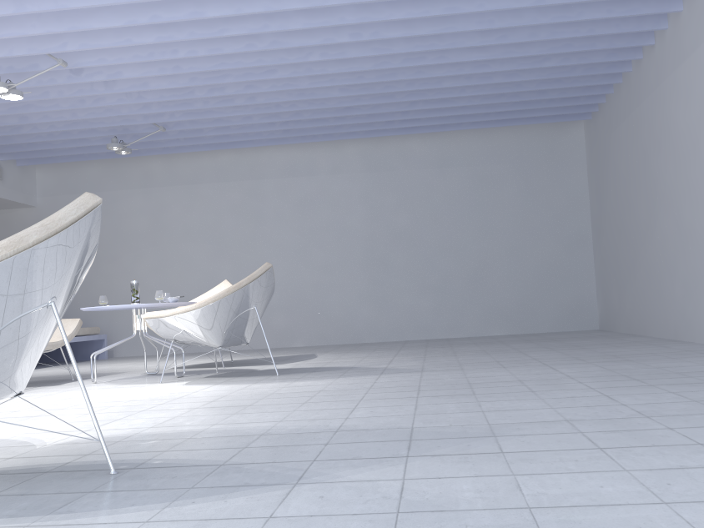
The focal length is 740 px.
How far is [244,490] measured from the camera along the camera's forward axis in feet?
5.53

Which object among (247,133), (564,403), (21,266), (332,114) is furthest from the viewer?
(247,133)

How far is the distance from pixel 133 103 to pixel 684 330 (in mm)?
5225

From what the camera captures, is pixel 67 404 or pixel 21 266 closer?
pixel 21 266

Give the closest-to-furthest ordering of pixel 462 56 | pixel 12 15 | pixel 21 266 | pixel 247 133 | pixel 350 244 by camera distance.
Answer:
pixel 21 266, pixel 12 15, pixel 462 56, pixel 247 133, pixel 350 244

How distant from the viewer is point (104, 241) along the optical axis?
31.4ft

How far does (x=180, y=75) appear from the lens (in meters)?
6.55

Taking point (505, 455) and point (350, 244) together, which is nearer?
point (505, 455)

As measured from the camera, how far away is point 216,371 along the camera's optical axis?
547 cm

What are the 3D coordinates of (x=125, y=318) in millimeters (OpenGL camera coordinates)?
(-2891, -694, -9490)

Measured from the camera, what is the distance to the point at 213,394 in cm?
389

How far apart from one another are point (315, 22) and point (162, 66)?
1564 millimetres

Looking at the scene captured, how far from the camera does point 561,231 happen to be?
29.4ft

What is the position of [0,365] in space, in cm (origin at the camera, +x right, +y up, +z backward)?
(-90, -26, -191)

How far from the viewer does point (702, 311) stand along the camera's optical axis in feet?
17.7

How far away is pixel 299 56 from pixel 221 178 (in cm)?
365

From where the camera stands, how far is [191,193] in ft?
31.1

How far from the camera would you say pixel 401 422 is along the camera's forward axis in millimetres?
2541

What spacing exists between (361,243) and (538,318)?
2.35 m

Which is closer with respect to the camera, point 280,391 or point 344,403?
point 344,403

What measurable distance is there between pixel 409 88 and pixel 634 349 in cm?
323

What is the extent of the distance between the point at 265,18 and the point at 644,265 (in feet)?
13.2

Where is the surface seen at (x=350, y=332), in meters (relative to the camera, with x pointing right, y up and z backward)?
(-0.01, -0.85, -9.16)
